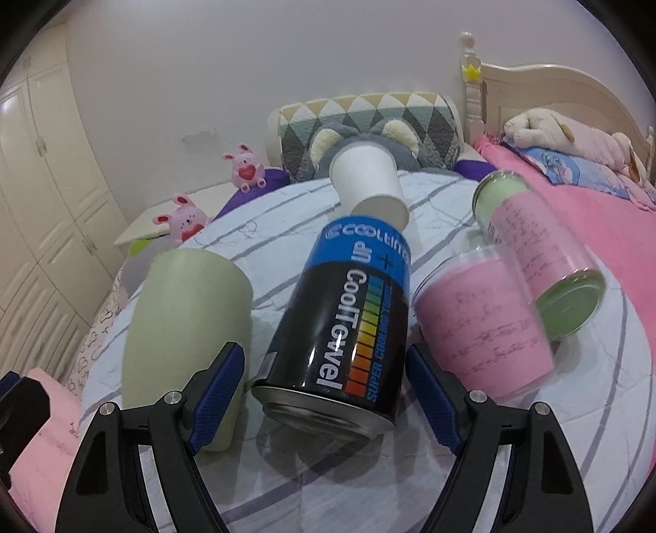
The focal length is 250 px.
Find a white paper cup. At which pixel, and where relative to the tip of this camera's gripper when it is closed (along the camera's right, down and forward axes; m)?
(369,185), offset (0.036, -0.115, 0.067)

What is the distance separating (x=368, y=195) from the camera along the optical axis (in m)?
0.189

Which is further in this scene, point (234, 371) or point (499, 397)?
point (234, 371)

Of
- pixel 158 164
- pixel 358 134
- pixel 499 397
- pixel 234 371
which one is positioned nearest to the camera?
pixel 499 397

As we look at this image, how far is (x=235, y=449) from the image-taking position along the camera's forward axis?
0.112m

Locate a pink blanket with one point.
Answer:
(595, 230)

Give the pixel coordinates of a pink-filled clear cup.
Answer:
[484, 320]

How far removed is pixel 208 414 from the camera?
2.85 inches

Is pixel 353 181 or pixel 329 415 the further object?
pixel 353 181

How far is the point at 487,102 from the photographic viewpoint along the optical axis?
68.9 cm

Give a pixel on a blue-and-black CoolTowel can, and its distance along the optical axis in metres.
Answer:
(345, 328), 0.094 metres

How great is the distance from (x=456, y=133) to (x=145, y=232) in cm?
145.7

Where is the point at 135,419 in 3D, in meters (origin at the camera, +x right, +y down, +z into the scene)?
(-0.063, 0.046, 0.057)

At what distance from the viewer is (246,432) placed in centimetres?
12.0

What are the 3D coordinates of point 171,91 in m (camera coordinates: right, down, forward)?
(-0.754, -0.929, 0.803)

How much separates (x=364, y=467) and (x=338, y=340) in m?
0.072

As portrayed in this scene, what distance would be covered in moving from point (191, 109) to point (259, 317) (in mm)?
1263

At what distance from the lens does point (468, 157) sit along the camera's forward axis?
712 mm

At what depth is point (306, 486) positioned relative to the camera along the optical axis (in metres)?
0.095

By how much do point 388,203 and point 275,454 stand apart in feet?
0.623

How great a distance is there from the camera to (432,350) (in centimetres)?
10.8
